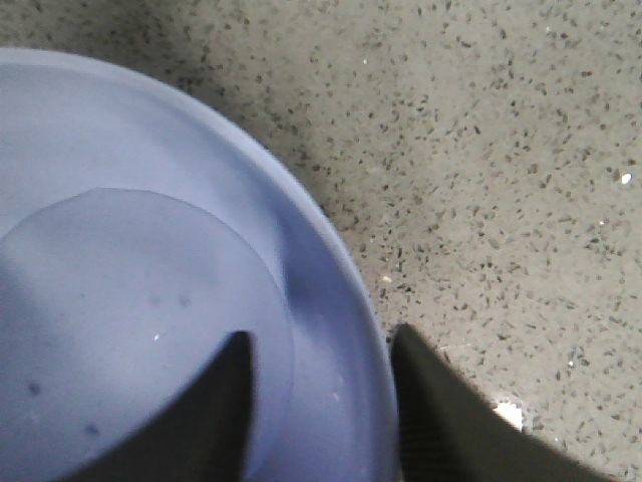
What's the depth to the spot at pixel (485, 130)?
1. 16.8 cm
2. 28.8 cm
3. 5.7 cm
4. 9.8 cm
1
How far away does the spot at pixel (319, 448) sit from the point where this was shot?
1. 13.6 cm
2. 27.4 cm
1
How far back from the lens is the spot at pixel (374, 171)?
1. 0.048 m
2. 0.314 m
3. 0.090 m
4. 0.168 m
4
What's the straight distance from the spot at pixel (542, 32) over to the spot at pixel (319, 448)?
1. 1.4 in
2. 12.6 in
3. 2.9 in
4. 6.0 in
4
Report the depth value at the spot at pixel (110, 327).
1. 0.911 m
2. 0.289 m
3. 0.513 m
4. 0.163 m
4
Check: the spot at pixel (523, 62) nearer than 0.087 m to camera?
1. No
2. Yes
1
